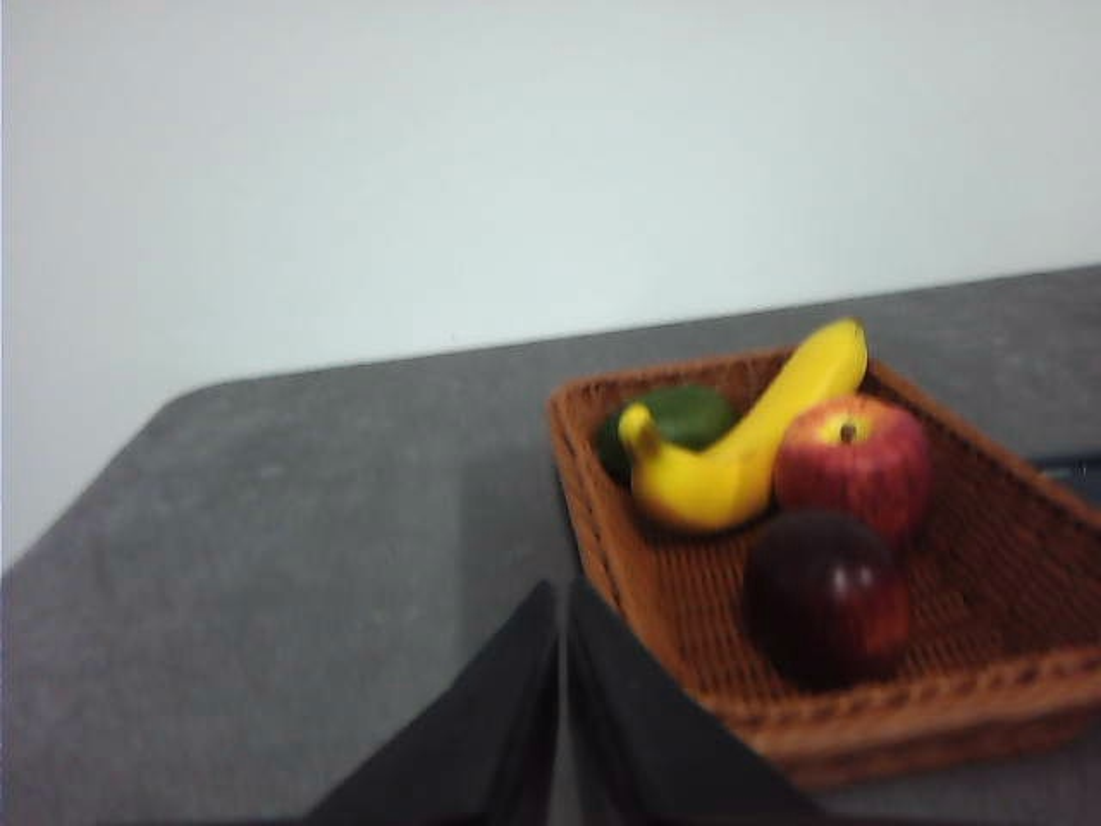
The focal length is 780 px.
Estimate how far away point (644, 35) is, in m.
0.642
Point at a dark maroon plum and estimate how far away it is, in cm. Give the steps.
Position in the image: (828, 597)
Edge pixels: (744, 599), (909, 599)
Size in pixels = 909 - 744 = 165 px
True size ≈ 6.0 cm
Distance = focal length * true size / size in pixels = 780 * 6.0 / 165 = 28.4 cm
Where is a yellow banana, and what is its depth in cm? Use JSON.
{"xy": [750, 441], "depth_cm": 39.6}
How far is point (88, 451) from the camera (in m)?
0.726
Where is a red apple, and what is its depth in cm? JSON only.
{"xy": [854, 467], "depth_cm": 33.4}
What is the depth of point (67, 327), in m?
0.678
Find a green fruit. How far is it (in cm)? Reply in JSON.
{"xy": [675, 420], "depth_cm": 42.6}
